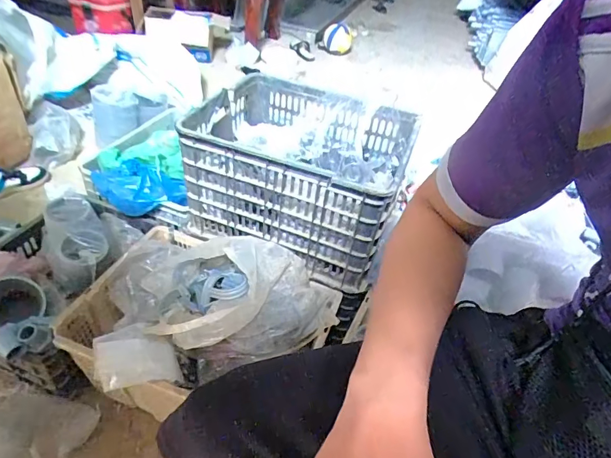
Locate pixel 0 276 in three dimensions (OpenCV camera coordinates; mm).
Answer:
(-639, 100, 853)

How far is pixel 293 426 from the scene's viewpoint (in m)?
0.422

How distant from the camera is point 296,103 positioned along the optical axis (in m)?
1.045

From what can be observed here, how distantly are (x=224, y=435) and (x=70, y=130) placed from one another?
1.514m

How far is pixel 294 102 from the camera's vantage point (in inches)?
41.34

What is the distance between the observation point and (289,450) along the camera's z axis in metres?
0.406

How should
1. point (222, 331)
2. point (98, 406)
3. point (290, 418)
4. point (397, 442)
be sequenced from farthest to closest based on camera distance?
point (98, 406) > point (222, 331) > point (290, 418) > point (397, 442)

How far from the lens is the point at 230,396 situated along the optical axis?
0.453 metres

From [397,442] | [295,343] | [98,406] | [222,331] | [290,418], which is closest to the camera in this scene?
[397,442]

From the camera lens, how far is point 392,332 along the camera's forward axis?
1.061ft

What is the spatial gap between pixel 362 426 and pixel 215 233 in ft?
2.472

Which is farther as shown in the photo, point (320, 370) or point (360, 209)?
point (360, 209)

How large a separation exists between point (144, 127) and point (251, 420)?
4.012ft

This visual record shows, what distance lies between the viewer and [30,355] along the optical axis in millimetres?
780

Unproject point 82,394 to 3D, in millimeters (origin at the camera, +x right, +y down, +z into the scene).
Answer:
(-494, 368, 903)

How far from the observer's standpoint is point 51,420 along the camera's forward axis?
84.4cm

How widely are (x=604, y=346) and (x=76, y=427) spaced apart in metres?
0.940

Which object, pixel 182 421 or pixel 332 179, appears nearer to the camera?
pixel 182 421

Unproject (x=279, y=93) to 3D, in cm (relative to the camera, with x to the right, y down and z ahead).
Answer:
(-6.9, -35.7, 106.9)

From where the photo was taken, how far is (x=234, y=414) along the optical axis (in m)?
0.436

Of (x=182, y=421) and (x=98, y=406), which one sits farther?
(x=98, y=406)

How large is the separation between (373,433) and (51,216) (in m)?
0.945

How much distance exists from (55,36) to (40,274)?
1.266m
